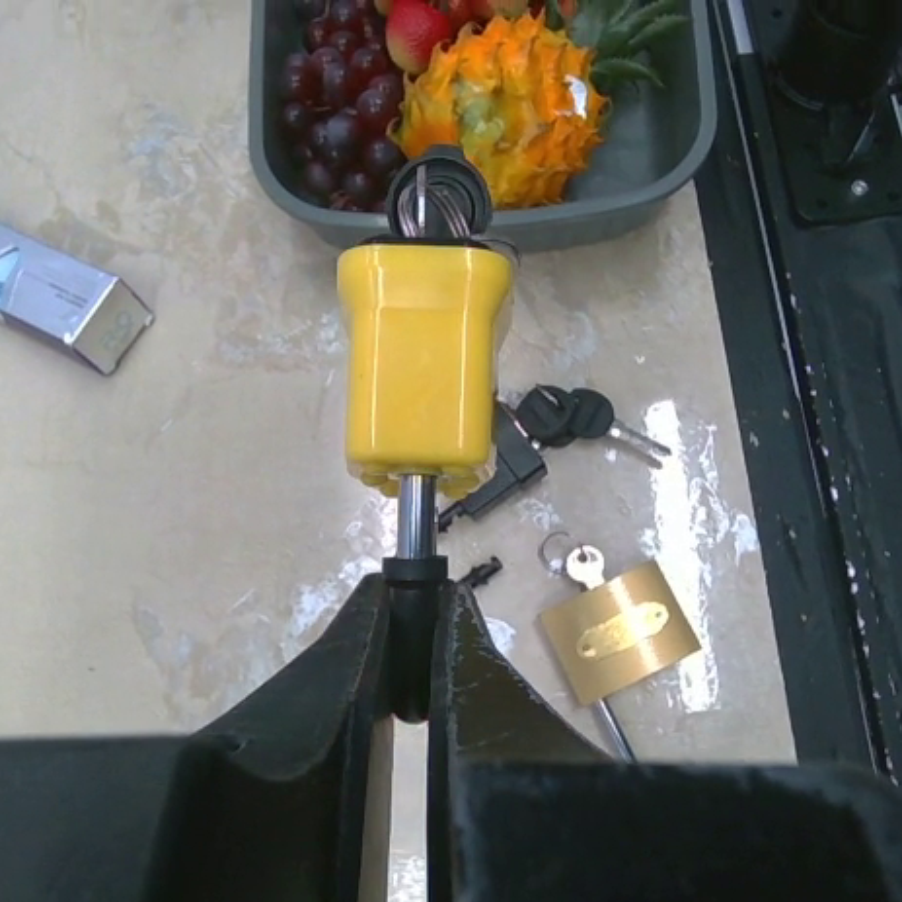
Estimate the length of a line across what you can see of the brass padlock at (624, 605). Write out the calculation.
Physical span ≈ 6.4 cm
Edge pixels: (551, 642), (666, 585)
Apparent span = √((666 - 551)² + (642 - 585)²) = 128 px
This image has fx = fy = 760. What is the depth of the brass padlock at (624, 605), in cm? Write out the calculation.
Distance = focal length × physical span / apparent span = 760 × 6.4 / 128 = 38.0 cm
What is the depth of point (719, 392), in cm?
42.2
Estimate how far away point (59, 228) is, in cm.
48.3
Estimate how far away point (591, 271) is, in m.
0.448
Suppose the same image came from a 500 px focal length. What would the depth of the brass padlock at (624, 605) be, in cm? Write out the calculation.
Distance = focal length × physical span / apparent span = 500 × 6.4 / 128 = 25.0 cm
